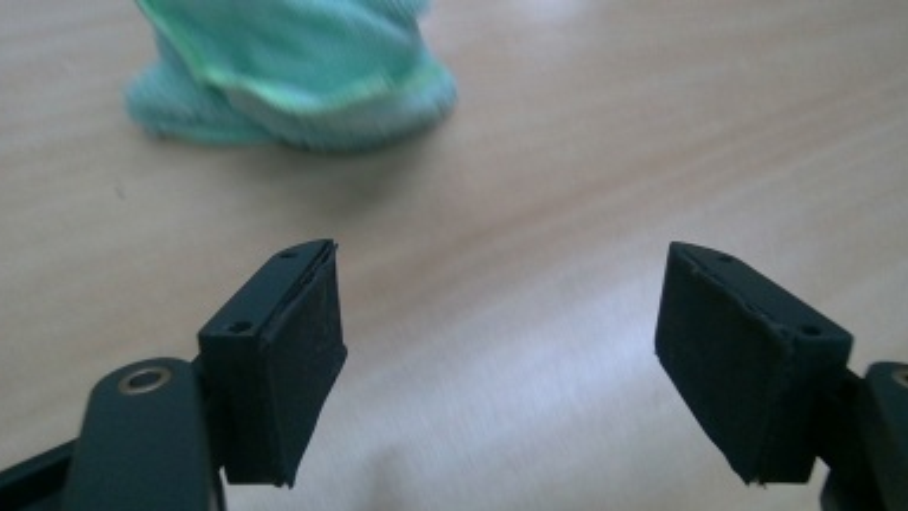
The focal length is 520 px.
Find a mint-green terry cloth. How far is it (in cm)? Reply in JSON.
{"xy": [313, 74], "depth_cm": 18.0}
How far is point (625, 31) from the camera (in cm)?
25.9
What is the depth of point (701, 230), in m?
0.188
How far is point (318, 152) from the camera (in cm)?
20.4
